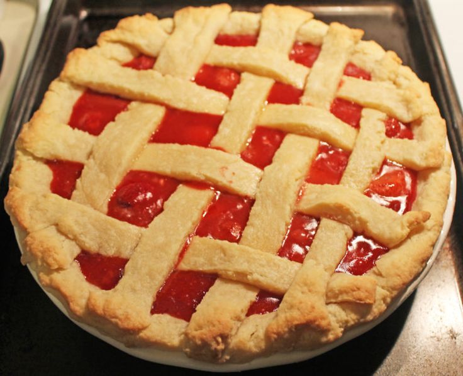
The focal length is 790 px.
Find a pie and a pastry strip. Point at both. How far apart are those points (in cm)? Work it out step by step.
Pie: at (231, 183), depth: about 43.9 cm
Pastry strip: at (330, 239), depth: about 42.0 cm
Offset across the image: about 6.0 cm
Depth offset = 43.9 - 42.0 = 1.9 cm
Straight-line distance = sqrt(offset across the image^2 + depth offset^2) = sqrt(6.0^2 + 1.9^2) = 6.3 cm
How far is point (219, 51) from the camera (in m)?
0.507
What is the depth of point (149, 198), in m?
0.444
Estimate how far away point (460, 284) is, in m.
0.480
